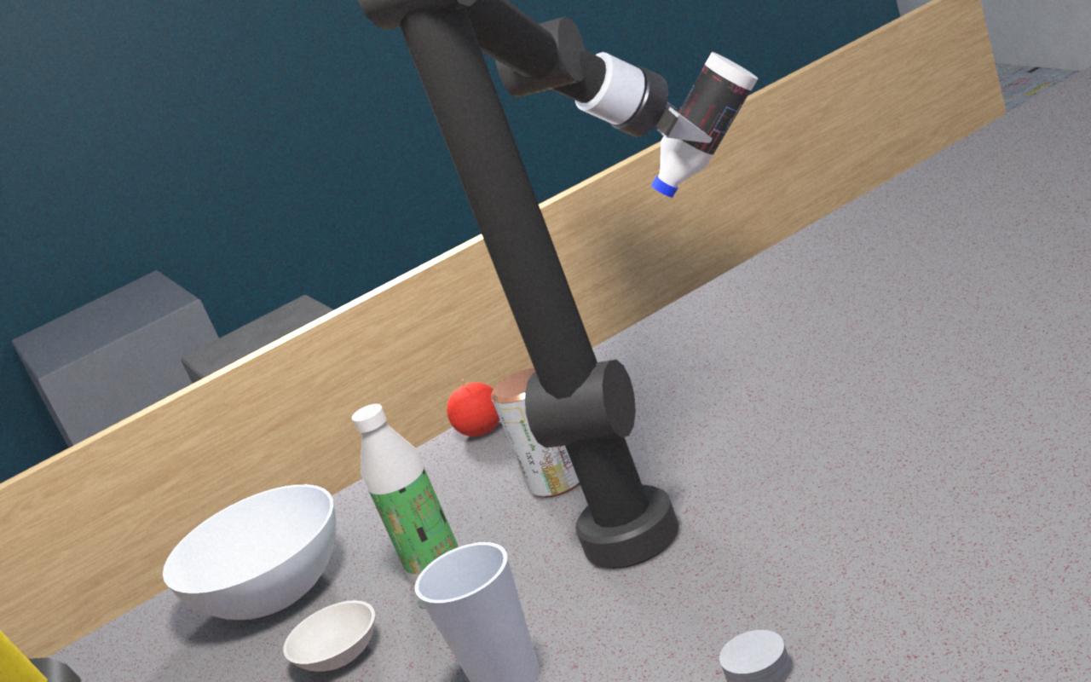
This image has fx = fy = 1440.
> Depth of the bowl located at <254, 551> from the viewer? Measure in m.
roughly 1.57 m
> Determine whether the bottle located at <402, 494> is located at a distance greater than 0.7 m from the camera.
yes
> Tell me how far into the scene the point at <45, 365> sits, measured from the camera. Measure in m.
roughly 3.82 m
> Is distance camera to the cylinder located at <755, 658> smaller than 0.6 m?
no
